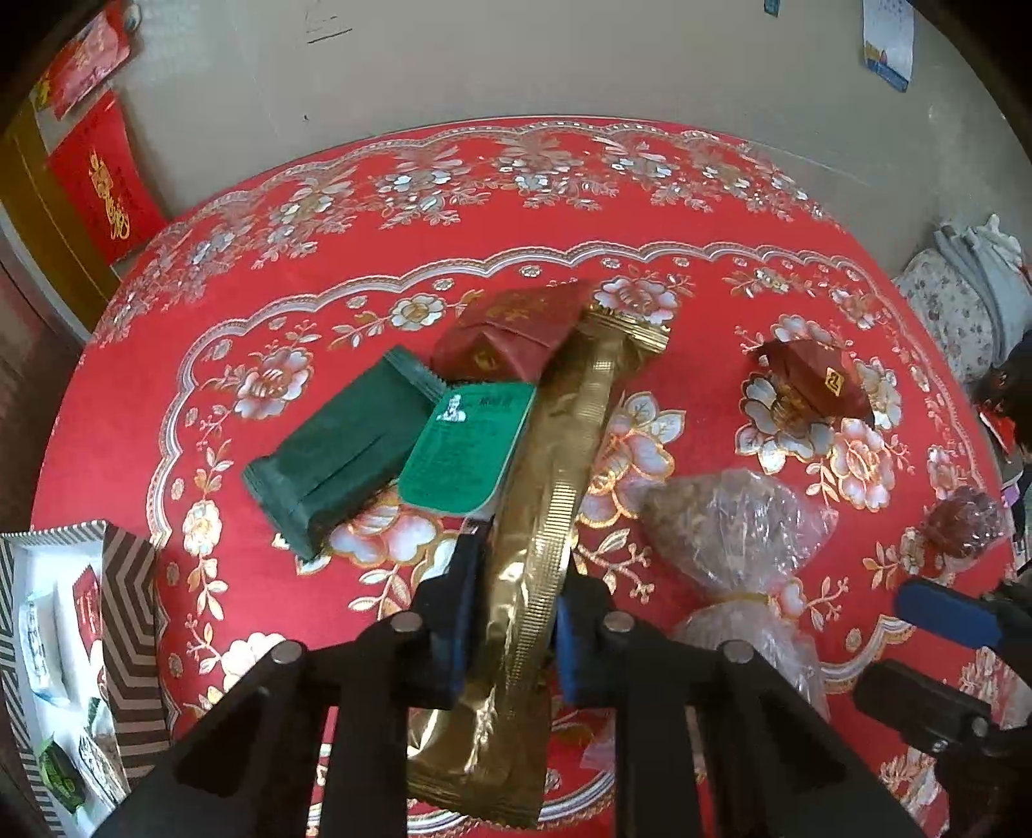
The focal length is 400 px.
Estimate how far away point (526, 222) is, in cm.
23.7
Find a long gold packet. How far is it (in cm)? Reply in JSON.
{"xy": [475, 755], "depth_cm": 7.8}
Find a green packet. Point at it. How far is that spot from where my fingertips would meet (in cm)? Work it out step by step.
Where the fingertips would meet: pixel (509, 546), depth ≈ 13.1 cm
Green packet: pixel (453, 472), depth ≈ 12.9 cm
Forward = object depth - fingertip depth = 12.9 - 13.1 = -0.2 cm
Right of the fingertips ≈ -1.8 cm
Down from the fingertips ≈ -2.5 cm
Total distance = √(forward² + right² + down²) = √((-0.2)² + (-1.8)² + (-2.5)²) = 3.1 cm
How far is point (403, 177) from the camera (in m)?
0.281
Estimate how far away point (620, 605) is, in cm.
13.1
